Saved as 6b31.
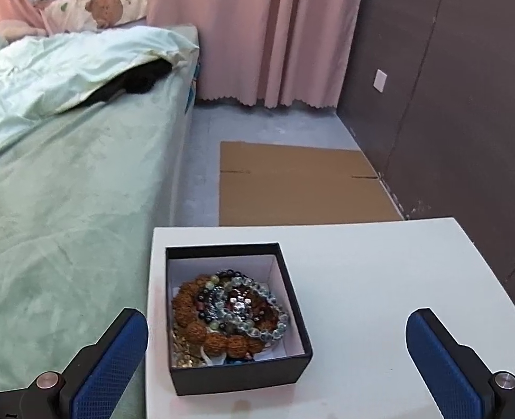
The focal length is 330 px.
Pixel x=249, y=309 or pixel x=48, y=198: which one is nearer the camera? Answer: Pixel x=249, y=309
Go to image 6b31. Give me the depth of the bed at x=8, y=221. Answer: 14 inches
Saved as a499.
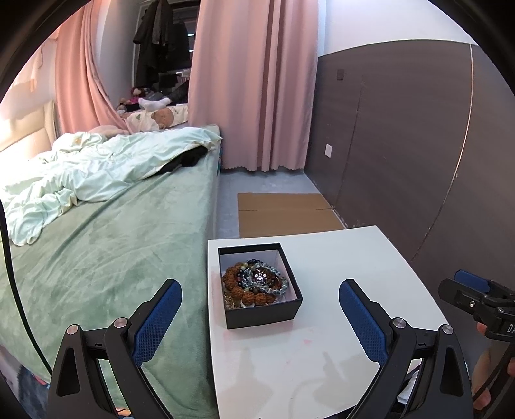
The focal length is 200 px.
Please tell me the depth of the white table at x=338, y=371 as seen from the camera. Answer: 8 inches
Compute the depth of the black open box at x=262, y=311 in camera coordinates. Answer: 9 inches
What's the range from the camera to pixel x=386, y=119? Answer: 29 inches
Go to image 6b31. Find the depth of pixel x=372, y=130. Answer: 56 inches
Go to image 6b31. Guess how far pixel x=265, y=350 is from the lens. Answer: 11 inches
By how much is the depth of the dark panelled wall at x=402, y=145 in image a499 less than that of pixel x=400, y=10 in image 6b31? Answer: 17 inches
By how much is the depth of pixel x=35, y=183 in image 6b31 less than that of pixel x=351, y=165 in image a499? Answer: 28 inches
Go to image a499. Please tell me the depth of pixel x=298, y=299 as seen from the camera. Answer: 10 inches
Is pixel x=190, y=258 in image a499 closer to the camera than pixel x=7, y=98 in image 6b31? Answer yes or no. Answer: Yes
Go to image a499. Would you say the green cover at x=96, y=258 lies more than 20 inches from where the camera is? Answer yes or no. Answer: No
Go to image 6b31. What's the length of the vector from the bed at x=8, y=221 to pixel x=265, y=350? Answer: 15 inches
